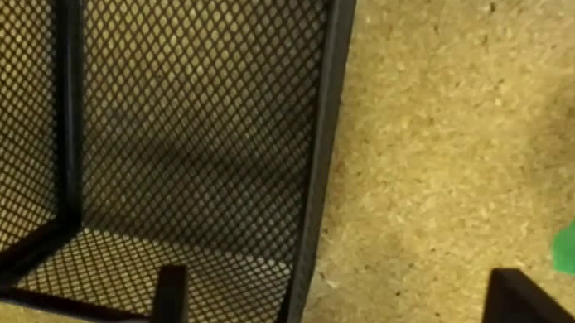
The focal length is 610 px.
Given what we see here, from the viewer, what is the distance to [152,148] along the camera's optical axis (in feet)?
0.715

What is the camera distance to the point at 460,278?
0.211 meters

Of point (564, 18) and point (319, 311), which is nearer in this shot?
point (564, 18)

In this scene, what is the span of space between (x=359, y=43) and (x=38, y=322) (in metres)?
0.172

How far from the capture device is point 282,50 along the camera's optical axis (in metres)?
0.202

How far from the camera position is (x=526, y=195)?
20.1 cm

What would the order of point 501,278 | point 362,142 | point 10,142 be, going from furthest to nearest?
point 362,142 > point 10,142 > point 501,278

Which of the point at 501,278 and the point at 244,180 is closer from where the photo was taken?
the point at 501,278

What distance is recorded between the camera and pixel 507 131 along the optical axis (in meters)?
0.197

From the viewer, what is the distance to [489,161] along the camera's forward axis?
0.200 m

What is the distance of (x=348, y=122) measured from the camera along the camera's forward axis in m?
0.205

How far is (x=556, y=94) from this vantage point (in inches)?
7.58

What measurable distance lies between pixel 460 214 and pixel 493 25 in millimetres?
60

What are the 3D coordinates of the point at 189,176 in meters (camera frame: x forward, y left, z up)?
(0.218, 0.036, -0.006)

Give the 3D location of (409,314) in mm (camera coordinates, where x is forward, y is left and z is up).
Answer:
(217, -43, -54)

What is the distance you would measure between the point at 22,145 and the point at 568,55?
16.9 cm

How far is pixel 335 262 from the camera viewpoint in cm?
21.7

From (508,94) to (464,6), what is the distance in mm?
30

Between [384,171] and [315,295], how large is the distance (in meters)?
0.053

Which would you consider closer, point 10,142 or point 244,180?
point 10,142

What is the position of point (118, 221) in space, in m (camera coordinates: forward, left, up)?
(0.227, 0.065, -0.023)

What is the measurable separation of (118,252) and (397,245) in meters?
0.100

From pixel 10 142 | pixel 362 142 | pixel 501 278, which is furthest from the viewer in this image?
pixel 362 142
